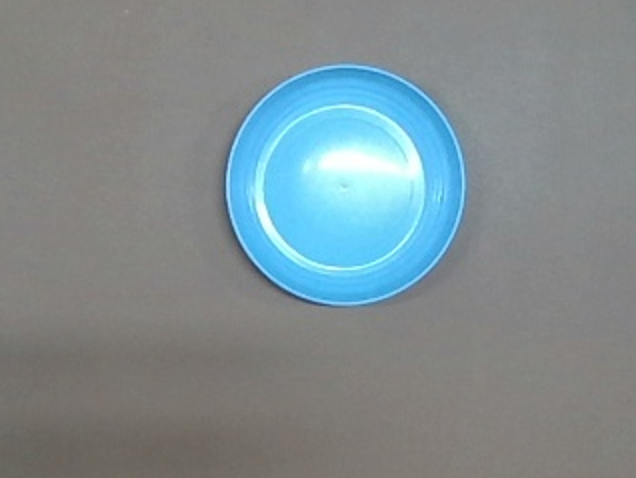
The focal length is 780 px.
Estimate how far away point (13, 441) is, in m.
0.692
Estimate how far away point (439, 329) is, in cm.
67.5
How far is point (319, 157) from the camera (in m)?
0.659
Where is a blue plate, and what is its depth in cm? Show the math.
Location: (347, 167)
Opposite edges: (227, 186), (465, 186)
Span in the image = 465 - 227 = 238 px
Real span ~ 19.8 cm
Depth = focal length * real span / span in the image = 780 * 19.8 / 238 = 64.9 cm
